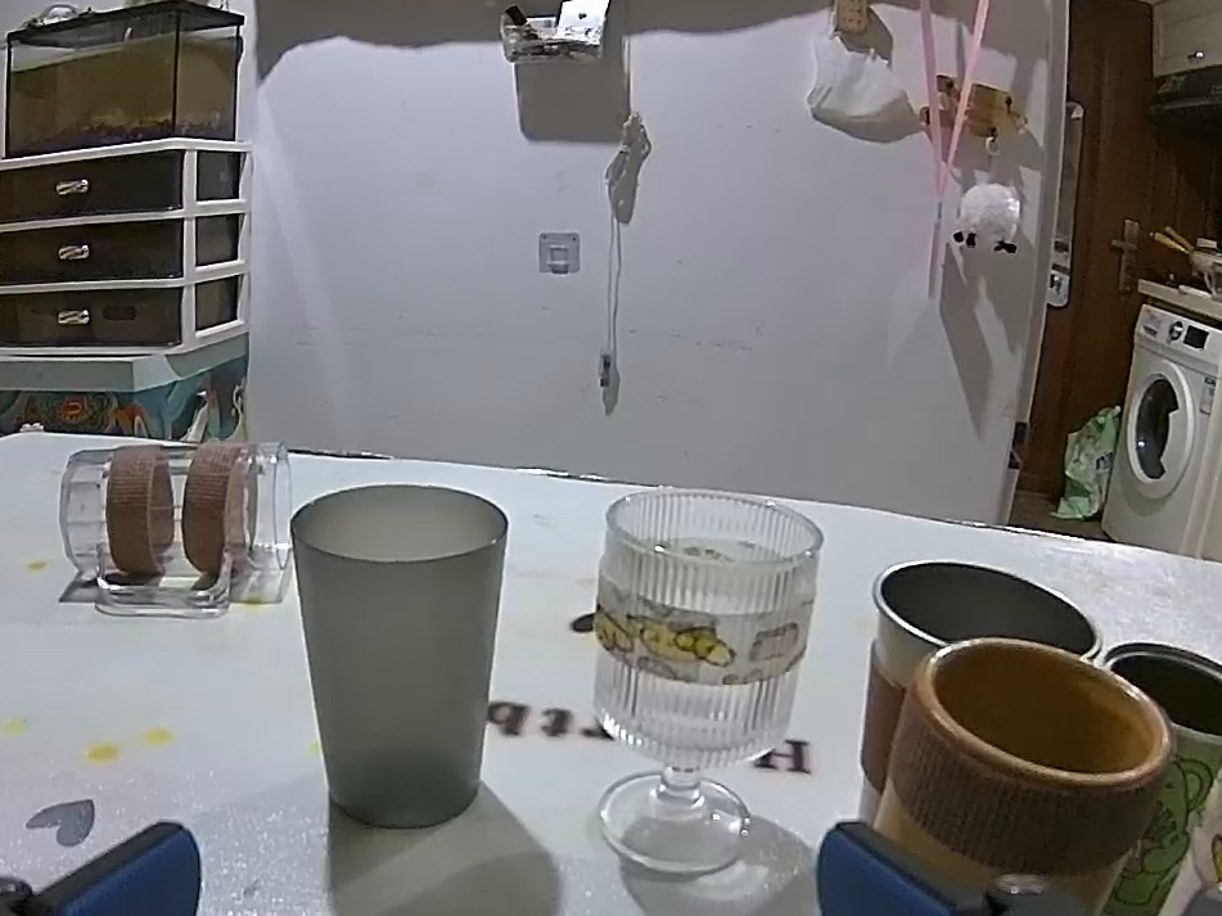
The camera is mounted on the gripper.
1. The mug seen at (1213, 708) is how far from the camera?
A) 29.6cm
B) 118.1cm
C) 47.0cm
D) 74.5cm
A
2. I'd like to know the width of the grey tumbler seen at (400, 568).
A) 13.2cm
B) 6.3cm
B
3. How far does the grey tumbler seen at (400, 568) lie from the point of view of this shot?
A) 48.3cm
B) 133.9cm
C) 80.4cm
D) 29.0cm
D
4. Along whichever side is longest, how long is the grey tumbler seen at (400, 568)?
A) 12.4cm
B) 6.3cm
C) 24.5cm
A
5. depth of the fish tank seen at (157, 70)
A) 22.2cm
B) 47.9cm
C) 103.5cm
C
